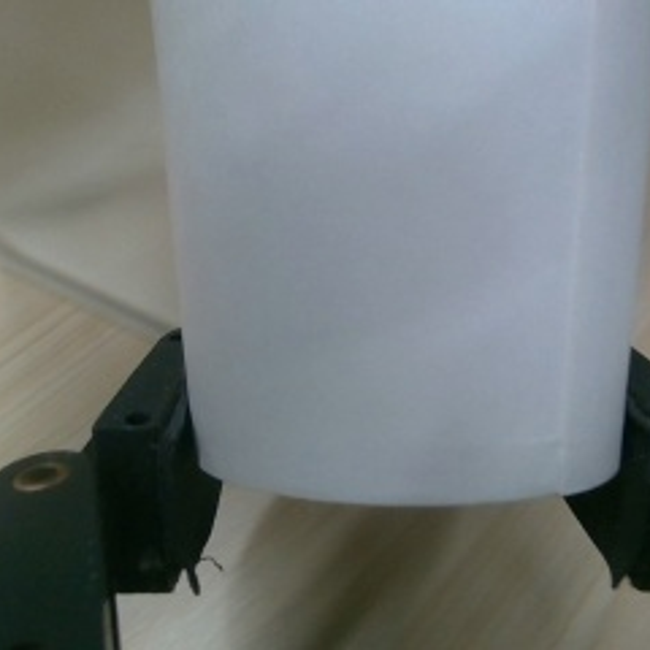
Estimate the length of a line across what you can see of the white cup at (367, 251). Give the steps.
Actual size ≈ 5.1 cm
Edge pixels: (177, 251), (635, 251)
Size in the image = 635 − 177 = 458 px
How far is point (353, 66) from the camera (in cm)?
5.3
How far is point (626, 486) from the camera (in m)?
0.074
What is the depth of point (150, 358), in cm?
8.6
